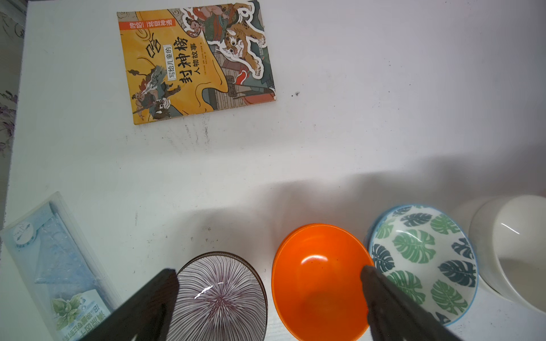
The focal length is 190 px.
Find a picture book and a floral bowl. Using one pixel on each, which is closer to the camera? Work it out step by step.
Picture book: pixel (198, 65), depth ≈ 31.5 cm
Floral bowl: pixel (416, 243), depth ≈ 25.8 cm
Compare the depths: 25.8 < 31.5
Answer: floral bowl
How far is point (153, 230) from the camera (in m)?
0.28
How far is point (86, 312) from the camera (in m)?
0.26
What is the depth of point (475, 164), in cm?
30.8
